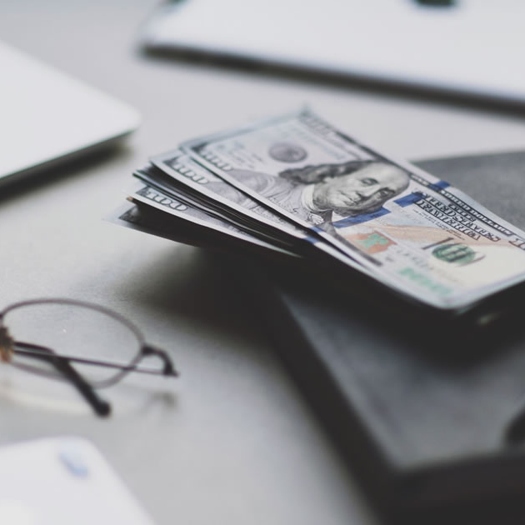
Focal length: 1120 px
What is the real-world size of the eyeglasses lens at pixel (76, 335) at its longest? 5.5 cm.
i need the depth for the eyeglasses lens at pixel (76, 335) 44.7 cm.
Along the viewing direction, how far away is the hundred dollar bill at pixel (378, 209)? 45.8 cm.
